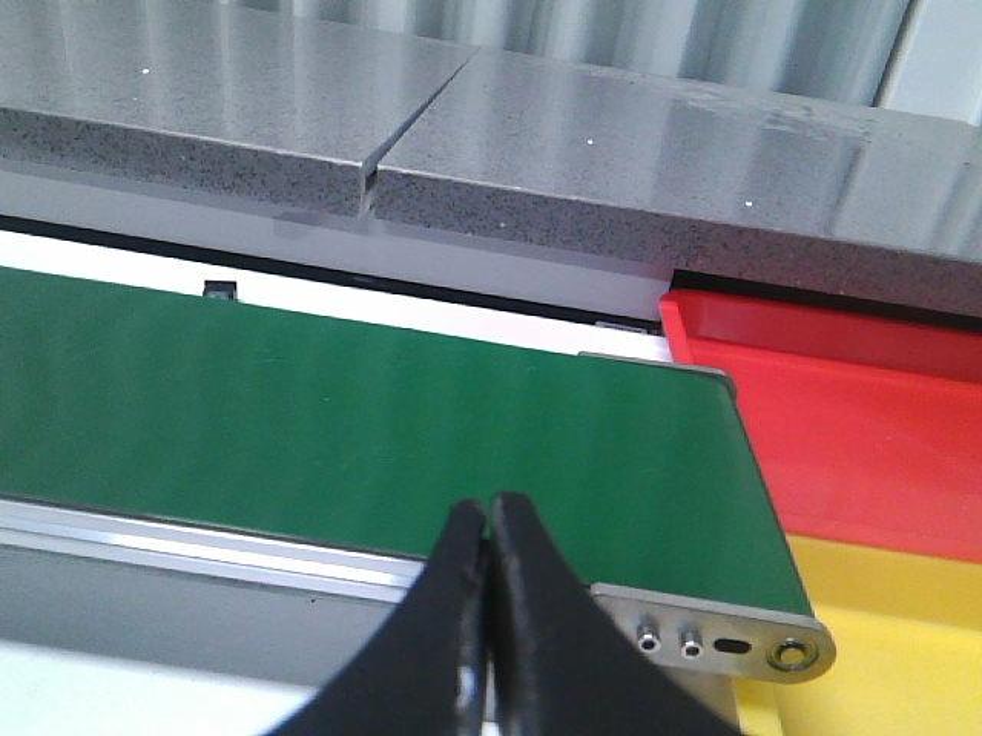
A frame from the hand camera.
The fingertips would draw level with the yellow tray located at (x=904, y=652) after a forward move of 0.162 m.
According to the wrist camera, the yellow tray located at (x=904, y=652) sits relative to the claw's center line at 0.163 m down.
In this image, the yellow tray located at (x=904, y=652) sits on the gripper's right.
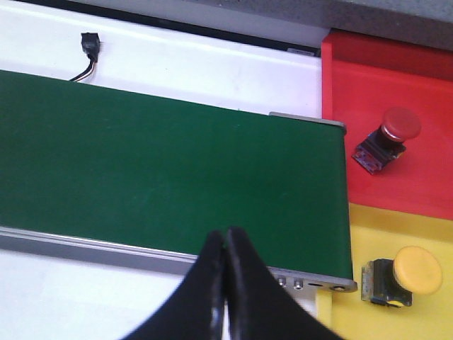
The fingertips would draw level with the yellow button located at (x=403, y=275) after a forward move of 0.128 m.
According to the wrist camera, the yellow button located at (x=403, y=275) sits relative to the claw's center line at 0.108 m down.
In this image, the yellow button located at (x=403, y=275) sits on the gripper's right.
